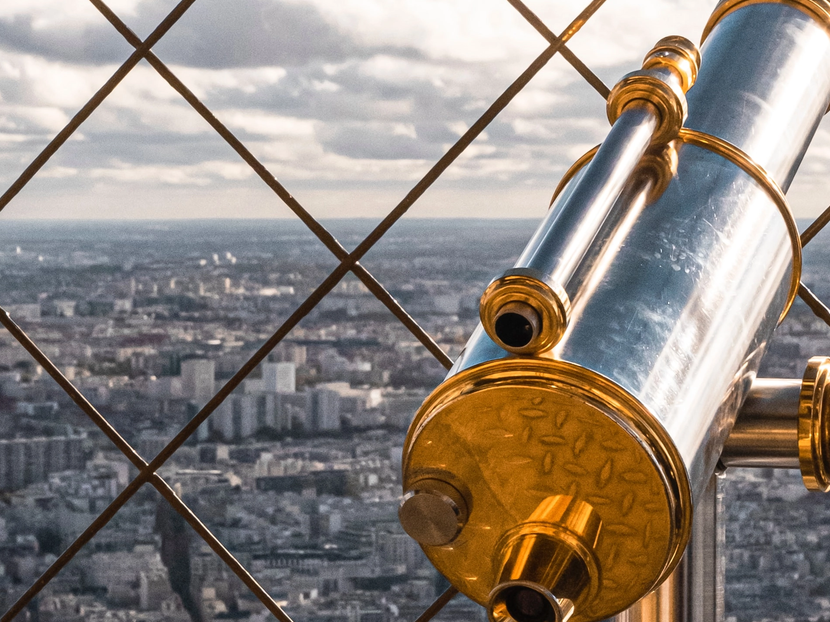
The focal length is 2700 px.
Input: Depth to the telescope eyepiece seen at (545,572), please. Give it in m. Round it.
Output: 1.4
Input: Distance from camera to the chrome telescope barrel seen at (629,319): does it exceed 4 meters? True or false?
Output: false
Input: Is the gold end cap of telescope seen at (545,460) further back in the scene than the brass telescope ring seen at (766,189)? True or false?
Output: false
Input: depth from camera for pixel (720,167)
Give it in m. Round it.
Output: 1.7
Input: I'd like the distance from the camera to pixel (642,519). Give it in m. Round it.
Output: 1.5
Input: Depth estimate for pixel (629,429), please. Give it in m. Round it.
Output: 1.4
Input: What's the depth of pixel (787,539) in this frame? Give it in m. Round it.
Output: 2.2
